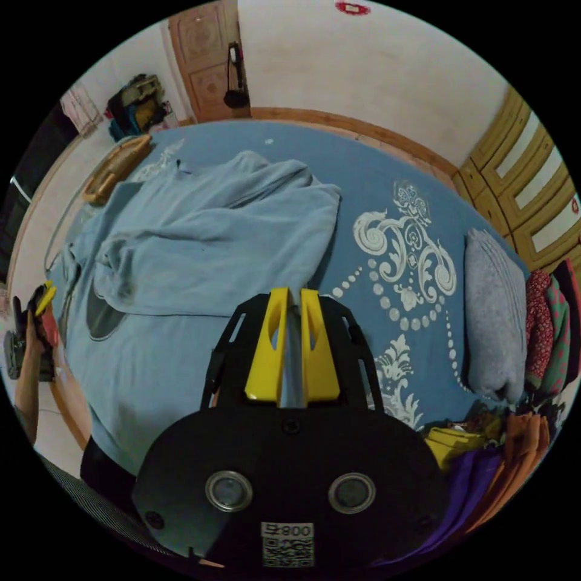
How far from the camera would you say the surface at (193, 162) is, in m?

0.296

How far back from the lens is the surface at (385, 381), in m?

0.189

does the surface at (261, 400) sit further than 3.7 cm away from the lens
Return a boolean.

True

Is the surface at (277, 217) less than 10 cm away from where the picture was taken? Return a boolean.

False

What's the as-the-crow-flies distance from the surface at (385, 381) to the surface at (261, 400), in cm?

20.3

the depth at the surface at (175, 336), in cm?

20.4

